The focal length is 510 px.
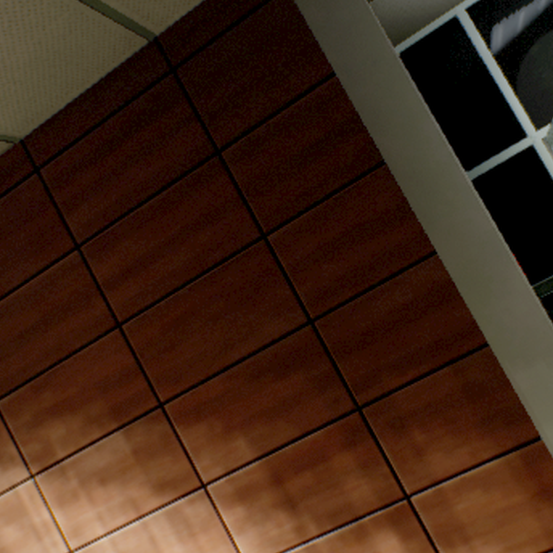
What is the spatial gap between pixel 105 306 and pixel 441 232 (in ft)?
6.26

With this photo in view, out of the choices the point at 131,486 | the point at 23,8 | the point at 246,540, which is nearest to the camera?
the point at 23,8

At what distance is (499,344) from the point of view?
227 centimetres

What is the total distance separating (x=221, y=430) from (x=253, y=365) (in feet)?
1.35

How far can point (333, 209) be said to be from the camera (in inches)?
100

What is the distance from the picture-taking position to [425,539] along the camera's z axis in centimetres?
252

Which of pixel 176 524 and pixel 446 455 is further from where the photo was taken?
pixel 176 524

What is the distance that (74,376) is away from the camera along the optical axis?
10.6ft

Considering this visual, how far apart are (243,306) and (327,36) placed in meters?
1.42

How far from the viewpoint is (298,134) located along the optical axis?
2.58 meters

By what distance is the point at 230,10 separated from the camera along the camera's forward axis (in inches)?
105

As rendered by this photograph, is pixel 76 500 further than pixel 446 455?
Yes

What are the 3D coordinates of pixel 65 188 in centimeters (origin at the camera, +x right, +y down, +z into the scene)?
(-114, -50, 313)

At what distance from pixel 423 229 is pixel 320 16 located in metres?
1.14

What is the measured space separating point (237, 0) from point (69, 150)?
4.09 ft

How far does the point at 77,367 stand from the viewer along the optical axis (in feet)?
10.5

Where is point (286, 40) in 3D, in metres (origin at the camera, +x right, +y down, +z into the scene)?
(0.07, -1.18, 2.56)

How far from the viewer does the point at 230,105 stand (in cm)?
270

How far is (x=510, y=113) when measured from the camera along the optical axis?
392 centimetres

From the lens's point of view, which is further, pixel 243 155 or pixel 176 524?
pixel 176 524

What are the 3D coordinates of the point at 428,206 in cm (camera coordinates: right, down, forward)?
(73, -33, 233)

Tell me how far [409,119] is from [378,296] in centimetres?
86

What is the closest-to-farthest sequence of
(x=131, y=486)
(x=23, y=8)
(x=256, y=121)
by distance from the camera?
(x=23, y=8) → (x=256, y=121) → (x=131, y=486)
